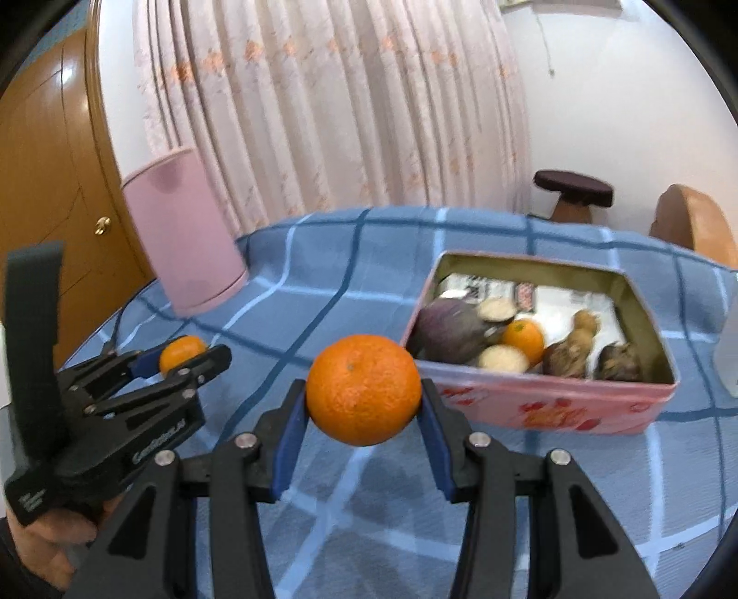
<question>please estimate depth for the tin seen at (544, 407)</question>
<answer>~13.3 centimetres</answer>
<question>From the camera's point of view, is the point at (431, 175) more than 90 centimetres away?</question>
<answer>yes</answer>
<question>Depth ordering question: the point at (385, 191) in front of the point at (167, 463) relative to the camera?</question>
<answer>no</answer>
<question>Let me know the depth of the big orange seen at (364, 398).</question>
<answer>~9.6 centimetres</answer>
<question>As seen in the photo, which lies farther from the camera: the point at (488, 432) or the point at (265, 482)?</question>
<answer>the point at (488, 432)</answer>
